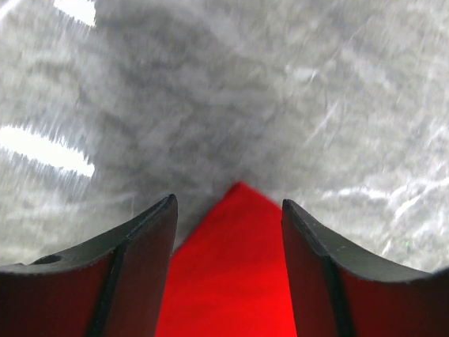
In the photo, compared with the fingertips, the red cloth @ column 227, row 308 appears lower.
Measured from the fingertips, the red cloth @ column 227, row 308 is 84 mm away.
